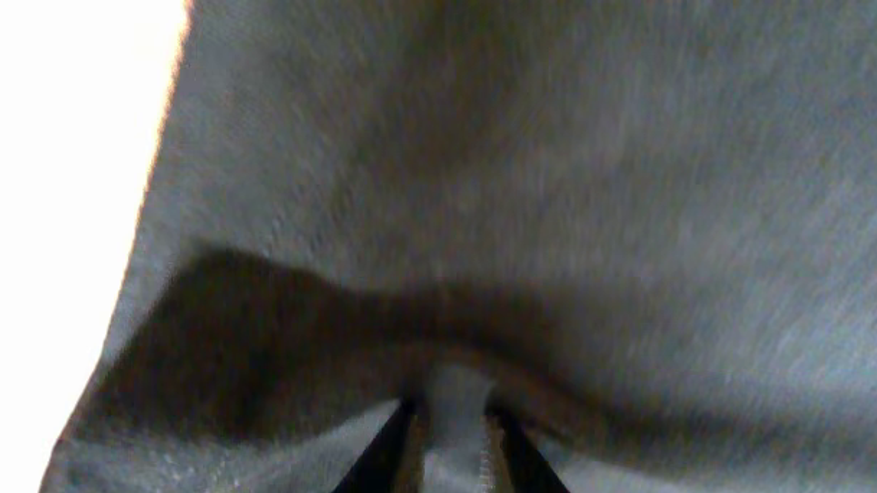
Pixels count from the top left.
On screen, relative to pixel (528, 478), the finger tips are higher.
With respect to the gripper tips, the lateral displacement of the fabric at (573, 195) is 0.020 meters to the right.
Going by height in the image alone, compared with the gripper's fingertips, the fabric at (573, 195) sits higher.
